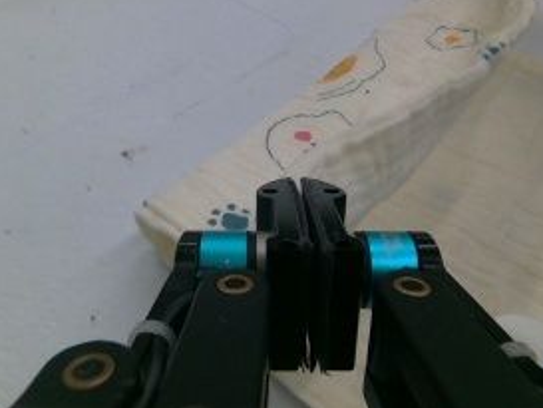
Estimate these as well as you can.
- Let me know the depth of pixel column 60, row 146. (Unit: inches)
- 9 in
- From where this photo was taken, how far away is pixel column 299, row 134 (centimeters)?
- 23 cm
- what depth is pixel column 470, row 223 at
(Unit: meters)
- 0.21 m
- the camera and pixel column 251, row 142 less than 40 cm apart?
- Yep
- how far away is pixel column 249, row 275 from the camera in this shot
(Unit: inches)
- 3 in
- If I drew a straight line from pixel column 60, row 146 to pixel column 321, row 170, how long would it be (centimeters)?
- 14 cm
